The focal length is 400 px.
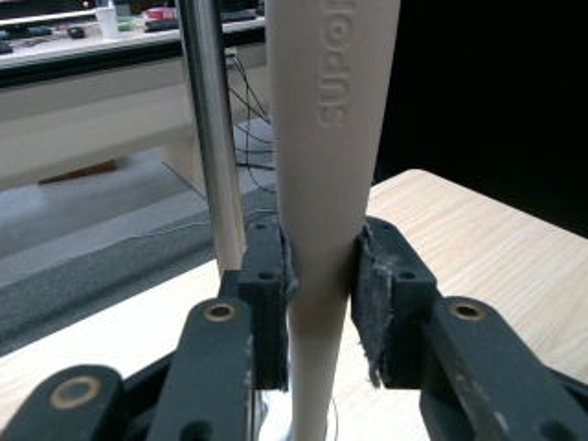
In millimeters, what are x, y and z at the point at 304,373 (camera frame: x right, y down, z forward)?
(3, 51, 132)

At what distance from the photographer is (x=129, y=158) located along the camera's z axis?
2.219m

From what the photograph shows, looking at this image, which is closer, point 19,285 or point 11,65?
point 11,65

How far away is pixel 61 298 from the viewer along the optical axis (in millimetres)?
1333

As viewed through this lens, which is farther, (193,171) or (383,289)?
(193,171)

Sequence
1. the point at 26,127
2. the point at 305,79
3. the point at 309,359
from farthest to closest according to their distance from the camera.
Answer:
the point at 26,127 > the point at 309,359 > the point at 305,79

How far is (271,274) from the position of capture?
0.077 meters

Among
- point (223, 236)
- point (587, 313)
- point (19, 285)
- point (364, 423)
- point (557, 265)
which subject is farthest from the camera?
point (19, 285)

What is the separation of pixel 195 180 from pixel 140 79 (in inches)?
22.15

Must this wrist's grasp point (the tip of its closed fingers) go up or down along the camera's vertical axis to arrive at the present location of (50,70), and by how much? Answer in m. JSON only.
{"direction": "up", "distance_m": 0.336}

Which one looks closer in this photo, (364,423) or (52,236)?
(364,423)

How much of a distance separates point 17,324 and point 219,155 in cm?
140.7

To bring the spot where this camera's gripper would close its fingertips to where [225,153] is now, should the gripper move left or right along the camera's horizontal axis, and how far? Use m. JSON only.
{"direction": "left", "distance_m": 0.039}

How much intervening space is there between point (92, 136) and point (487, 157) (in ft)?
4.281

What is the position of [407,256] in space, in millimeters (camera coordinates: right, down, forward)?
(23, 7, 83)

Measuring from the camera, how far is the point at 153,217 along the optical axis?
173.7 cm

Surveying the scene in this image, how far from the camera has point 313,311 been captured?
0.104m

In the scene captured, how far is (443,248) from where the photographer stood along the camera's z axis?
0.542 metres

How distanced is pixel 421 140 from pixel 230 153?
1244 millimetres

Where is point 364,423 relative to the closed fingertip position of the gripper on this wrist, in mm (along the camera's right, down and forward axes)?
(54, 172, 236)

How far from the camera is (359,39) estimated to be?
2.58 inches

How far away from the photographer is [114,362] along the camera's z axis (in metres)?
0.403

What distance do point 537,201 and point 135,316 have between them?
103.4 cm

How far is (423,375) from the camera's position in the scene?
0.256ft

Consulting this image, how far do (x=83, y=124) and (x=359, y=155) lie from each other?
5.001 feet

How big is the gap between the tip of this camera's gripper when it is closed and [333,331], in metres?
0.026

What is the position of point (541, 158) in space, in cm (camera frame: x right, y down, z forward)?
(62.5, -15.6, 101.4)
